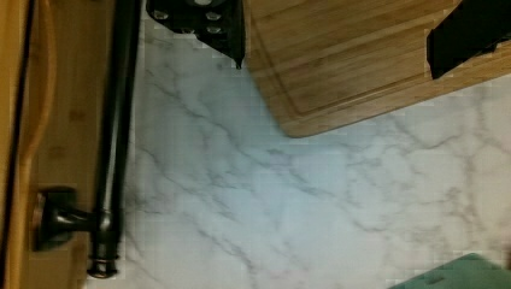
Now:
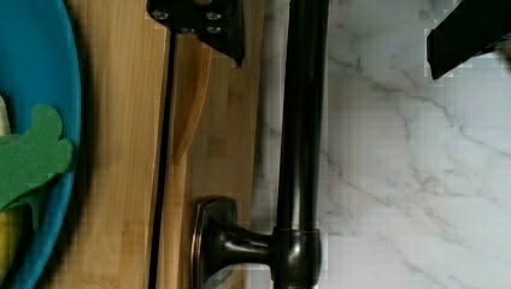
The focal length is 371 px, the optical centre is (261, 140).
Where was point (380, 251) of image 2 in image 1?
[184, 223]
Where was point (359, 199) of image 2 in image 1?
[173, 189]
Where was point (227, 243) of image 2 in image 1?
[59, 218]
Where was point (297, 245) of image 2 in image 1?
[106, 219]
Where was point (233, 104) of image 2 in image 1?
[75, 123]
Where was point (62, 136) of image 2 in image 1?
out of view
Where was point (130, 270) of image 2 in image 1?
out of view
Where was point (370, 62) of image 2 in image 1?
[186, 95]
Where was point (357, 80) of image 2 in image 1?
[177, 106]
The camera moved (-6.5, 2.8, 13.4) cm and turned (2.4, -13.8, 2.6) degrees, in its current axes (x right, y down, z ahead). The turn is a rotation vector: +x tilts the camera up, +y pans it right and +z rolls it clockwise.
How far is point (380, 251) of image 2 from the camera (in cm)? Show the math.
Same point in image 1: (184, 223)
Lens distortion: small
Corrected for the turn = (184, 223) rotated by (-2.4, 13.8, -2.6) degrees = (278, 239)
Disparity in x = 278 − 380 = -102 px
Pixels from centre = 278 − 261 = 17 px
Depth = (focal length × move right − pixels from centre × move ahead) / disparity = (371 × (-6.5) − 17 × 13.4) / (-102) = (-2411.5 − 227.8) / (-102) = -2639.3 / (-102) = 25.9 cm
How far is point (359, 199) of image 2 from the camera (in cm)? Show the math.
Same point in image 1: (173, 189)
Lens distortion: small
Corrected for the turn = (173, 189) rotated by (-2.4, 13.8, -2.6) degrees = (266, 205)
Disparity in x = 266 − 359 = -93 px
Pixels from centre = 266 − 261 = 5 px
Depth = (focal length × move right − pixels from centre × move ahead) / disparity = (371 × (-6.5) − 5 × 13.4) / (-93) = (-2411.5 − 67) / (-93) = -2478.5 / (-93) = 26.7 cm
